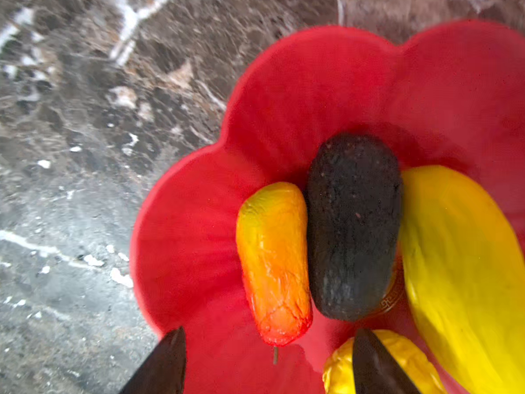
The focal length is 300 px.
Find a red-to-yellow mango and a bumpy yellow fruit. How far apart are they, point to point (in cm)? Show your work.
Red-to-yellow mango: at (275, 260), depth: about 14.5 cm
Bumpy yellow fruit: at (338, 388), depth: about 14.6 cm
Difference in the image plane: about 6.7 cm
Depth difference = 14.6 - 14.5 = 0.1 cm
Distance = sqrt(difference in the image plane^2 + depth difference^2) = sqrt(6.7^2 + 0.1^2) = 6.7 cm
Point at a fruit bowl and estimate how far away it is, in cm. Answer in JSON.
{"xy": [465, 94], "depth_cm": 15.0}
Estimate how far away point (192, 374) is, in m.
0.15
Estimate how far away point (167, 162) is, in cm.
17.8
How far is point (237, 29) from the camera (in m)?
0.17
